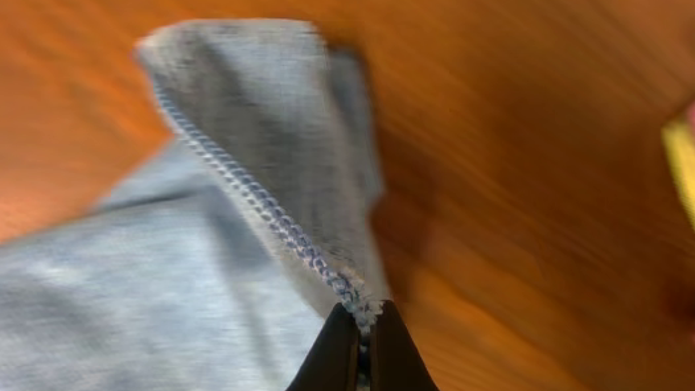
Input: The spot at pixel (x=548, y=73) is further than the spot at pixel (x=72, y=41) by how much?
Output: Approximately 50 mm
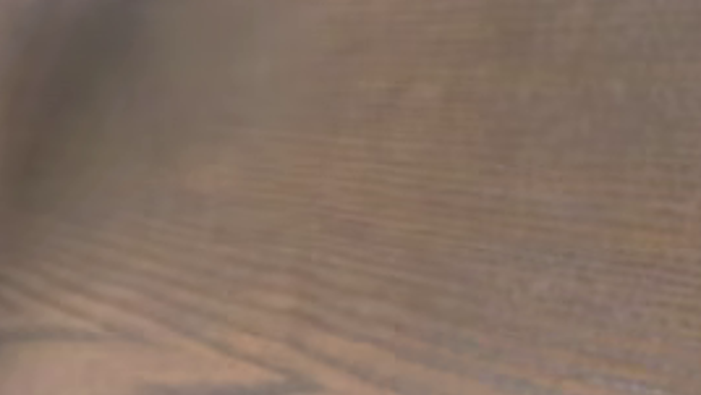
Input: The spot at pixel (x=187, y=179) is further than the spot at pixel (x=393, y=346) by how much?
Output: Approximately 97 mm
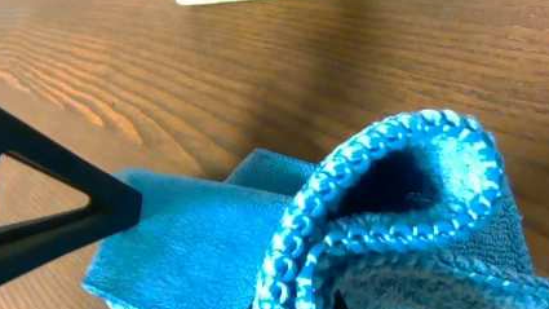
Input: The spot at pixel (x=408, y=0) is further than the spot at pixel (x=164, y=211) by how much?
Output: Approximately 63 mm
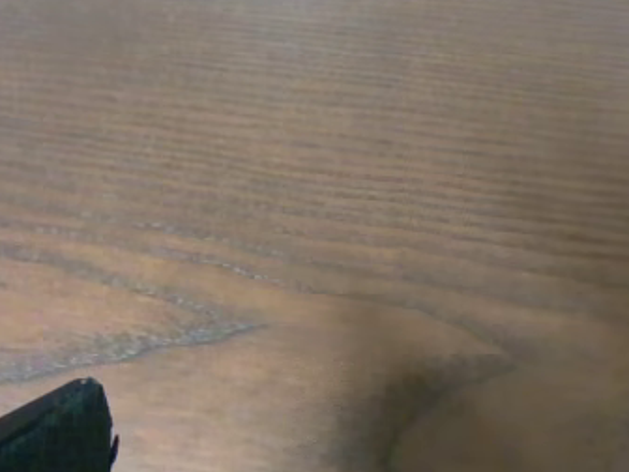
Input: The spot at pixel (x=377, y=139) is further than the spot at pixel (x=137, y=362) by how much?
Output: Approximately 30 mm
